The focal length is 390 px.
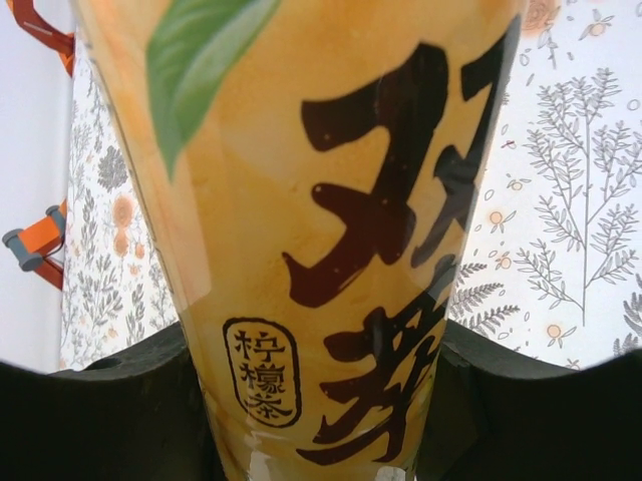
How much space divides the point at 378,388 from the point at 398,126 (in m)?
0.048

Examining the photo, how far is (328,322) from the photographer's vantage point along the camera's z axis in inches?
2.46

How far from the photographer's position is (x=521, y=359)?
0.077 metres

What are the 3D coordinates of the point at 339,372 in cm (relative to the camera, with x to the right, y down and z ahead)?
(0.4, 2.3, 6.8)

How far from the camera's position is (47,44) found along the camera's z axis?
1.802ft

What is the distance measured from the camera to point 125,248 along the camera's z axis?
1.645 feet

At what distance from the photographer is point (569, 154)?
26.6 cm

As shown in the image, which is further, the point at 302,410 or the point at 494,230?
the point at 494,230

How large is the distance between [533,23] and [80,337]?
25.19 inches

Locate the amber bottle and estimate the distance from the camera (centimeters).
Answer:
(302, 230), 5.4 centimeters

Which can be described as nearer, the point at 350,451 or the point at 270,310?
the point at 270,310

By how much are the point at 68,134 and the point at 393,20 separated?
65.6 centimetres

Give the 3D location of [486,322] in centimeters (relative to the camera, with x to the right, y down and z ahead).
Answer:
(12.8, 6.1, 29.7)

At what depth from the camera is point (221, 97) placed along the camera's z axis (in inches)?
1.82

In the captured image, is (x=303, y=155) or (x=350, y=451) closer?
(x=303, y=155)

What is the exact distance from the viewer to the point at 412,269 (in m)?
0.062

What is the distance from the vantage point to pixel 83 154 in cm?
53.9
